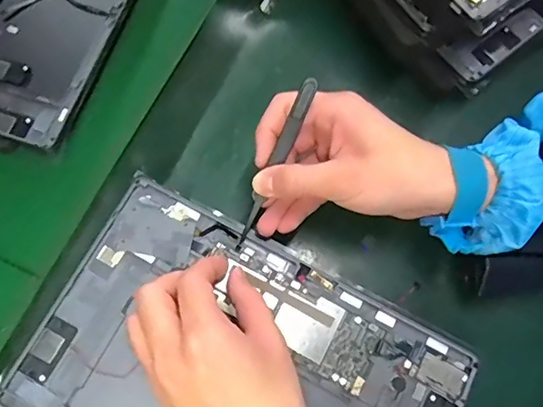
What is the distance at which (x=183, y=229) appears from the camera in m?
0.33

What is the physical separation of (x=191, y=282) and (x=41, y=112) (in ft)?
0.66

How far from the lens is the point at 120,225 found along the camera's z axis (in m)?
0.33

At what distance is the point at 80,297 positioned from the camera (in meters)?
0.32

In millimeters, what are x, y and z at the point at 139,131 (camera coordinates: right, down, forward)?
(-100, -54, 375)

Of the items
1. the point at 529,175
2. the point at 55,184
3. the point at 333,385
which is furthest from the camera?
the point at 55,184

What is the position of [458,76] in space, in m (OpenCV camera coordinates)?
(0.141, -0.096, 0.375)

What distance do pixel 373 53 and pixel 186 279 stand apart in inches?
9.34

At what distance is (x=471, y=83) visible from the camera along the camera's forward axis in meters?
0.38

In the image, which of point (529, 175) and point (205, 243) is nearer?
point (529, 175)

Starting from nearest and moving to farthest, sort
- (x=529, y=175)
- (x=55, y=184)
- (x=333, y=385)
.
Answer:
(x=529, y=175)
(x=333, y=385)
(x=55, y=184)

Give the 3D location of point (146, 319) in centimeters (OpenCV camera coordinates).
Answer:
(-6.7, 6.3, 26.8)

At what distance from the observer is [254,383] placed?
0.25 m

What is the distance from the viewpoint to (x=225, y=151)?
0.38m

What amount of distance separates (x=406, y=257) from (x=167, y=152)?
0.19 metres

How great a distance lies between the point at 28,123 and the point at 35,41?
0.249 ft

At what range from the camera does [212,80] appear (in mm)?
393

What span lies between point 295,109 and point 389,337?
0.16m

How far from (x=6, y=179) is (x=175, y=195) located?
13.9cm

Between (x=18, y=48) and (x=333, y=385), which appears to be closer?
(x=333, y=385)

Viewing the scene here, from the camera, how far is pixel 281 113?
1.011 feet

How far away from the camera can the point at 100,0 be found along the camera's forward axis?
409 mm

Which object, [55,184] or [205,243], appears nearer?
[205,243]
